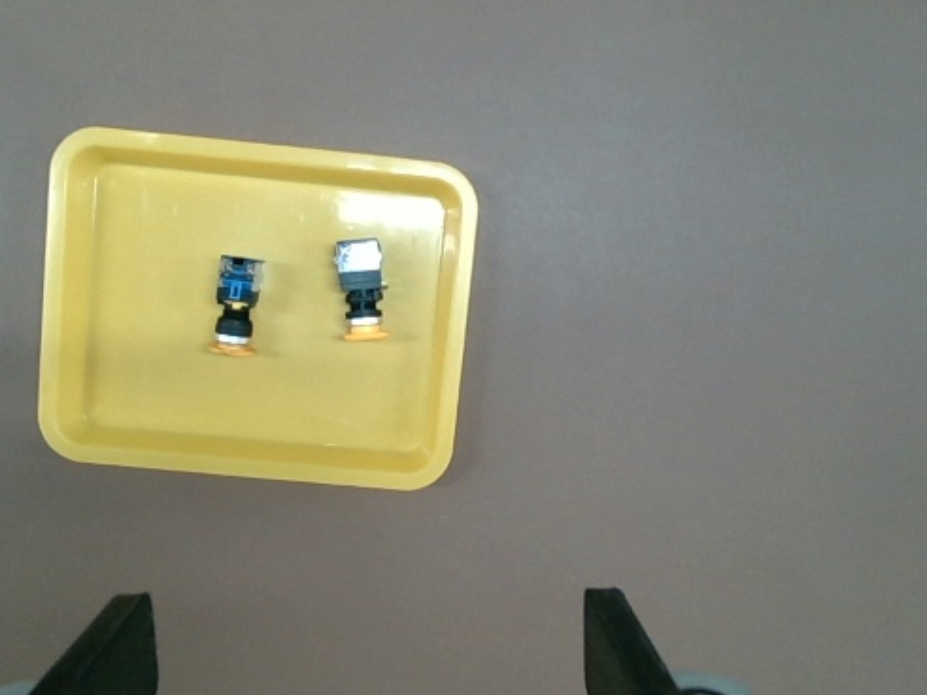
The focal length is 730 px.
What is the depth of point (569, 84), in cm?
58.8
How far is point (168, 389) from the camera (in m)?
0.604
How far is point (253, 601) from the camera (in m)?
0.622
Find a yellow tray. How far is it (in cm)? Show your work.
Position in the image: (146, 206)
Opposite edges: (43, 290), (464, 330)
Size in the image = sqrt((464 - 43)^2 + (330 - 290)^2) = 423 px
Actual size: about 33.1 cm
Distance from the camera = focal length * actual size / size in the image = 730 * 33.1 / 423 = 57.1 cm
